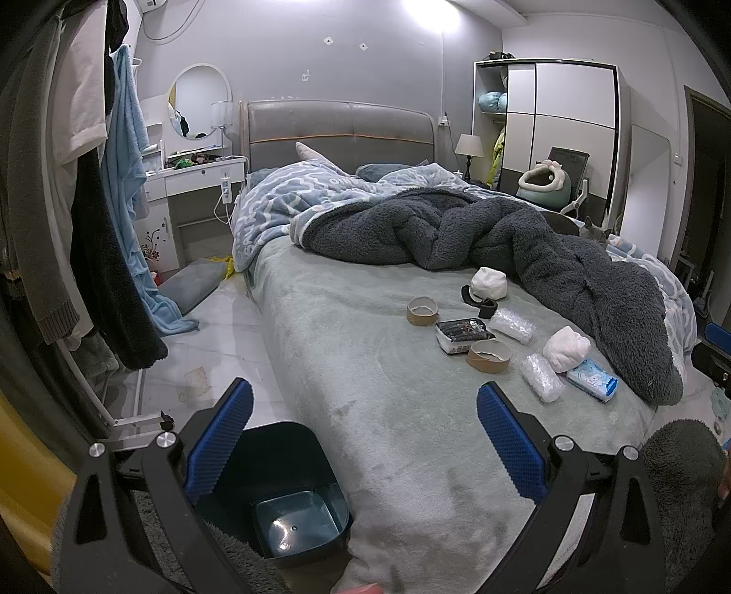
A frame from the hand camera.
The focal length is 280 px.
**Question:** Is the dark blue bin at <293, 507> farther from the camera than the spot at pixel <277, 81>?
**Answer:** No

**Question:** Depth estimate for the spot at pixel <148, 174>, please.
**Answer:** 1.125 m

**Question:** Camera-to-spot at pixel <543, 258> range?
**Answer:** 0.464 m

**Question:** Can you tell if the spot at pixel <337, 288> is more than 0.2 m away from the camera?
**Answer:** Yes

